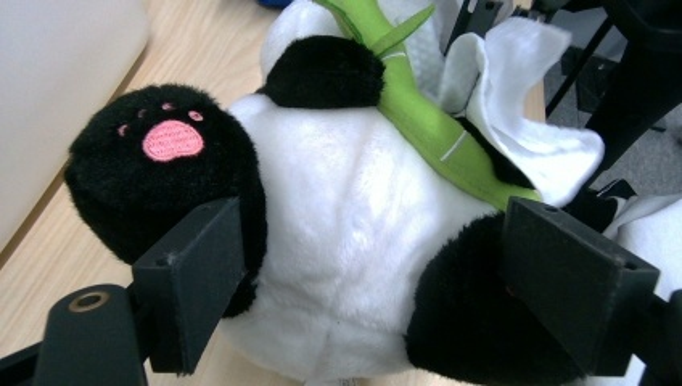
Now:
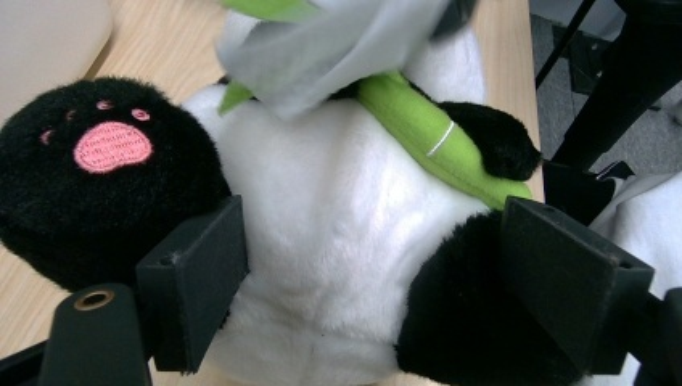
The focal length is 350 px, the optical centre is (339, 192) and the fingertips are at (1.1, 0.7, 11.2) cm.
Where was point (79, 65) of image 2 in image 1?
[119, 71]
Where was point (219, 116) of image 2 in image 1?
[258, 121]
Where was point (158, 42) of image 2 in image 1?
[189, 52]
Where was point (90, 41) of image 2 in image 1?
[130, 47]
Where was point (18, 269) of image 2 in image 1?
[74, 238]
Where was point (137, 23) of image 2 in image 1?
[170, 33]
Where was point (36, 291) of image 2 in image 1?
[89, 260]
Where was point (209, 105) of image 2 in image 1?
[250, 111]
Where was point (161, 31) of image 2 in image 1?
[192, 42]
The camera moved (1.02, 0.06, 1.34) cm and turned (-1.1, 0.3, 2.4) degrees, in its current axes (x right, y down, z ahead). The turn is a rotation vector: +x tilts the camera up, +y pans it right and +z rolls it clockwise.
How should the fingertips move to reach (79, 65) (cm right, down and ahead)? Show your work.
Same point in image 1: (119, 71)
Lens distortion: small
With the camera's turn undone = (119, 71) rotated by (1.1, -0.3, -2.4) degrees = (110, 72)
Disparity in x = 110 − 79 = 31 px
Pixels from centre = 110 − 339 = -229 px
Depth = (focal length × move right − pixels from centre × move ahead) / disparity = (350 × 1.02 − (-229) × 1.34) / 31 = (357 − (-306.86)) / 31 = 663.86 / 31 = 21.4 cm
Right of the camera ≈ -16.1 cm
Down from the camera ≈ -7.9 cm
Offset = (right, down, depth) − fingertips = (-16.1, -7.9, 21.4) − (1.1, 0.7, 11.2) = (-17.2, -8.6, 10.2) cm
Would closing now pinch that exact spot? no
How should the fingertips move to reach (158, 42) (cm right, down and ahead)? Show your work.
Same point in image 1: (189, 52)
Lens distortion: small
With the camera's turn undone = (189, 52) rotated by (1.1, -0.3, -2.4) degrees = (180, 50)
Disparity in x = 180 − 158 = 22 px
Pixels from centre = 180 − 339 = -159 px
Depth = (focal length × move right − pixels from centre × move ahead) / disparity = (350 × 1.02 − (-159) × 1.34) / 22 = (357 − (-213.06)) / 22 = 570.06 / 22 = 25.9 cm
Right of the camera = (x − centre x) × depth / focal length = (158 − 339) × 25.9 / 350 = -13.4 cm
Down from the camera = (y − centre y) × depth / focal length = (42 − 192) × 25.9 / 350 = -11.1 cm
Offset = (right, down, depth) − fingertips = (-13.4, -11.1, 25.9) − (1.1, 0.7, 11.2) = (-14.5, -11.8, 14.7) cm
Would closing now pinch that exact spot? no
